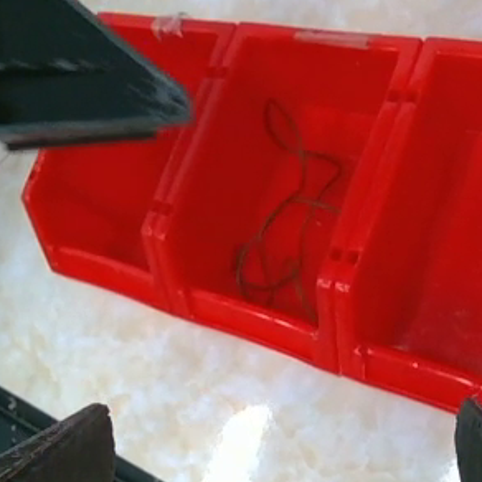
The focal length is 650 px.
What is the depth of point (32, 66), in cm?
23.1
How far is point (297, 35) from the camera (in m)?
0.362
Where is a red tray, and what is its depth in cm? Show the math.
Pixel: (436, 268)
Edge pixels: (285, 351), (387, 37)
Apparent size = √((387 − 285)² + (351 − 37)²) = 330 px
Physical size ≈ 17.8 cm
Distance from the camera = focal length × physical size / apparent size = 650 × 17.8 / 330 = 35.1 cm
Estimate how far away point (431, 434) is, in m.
0.366
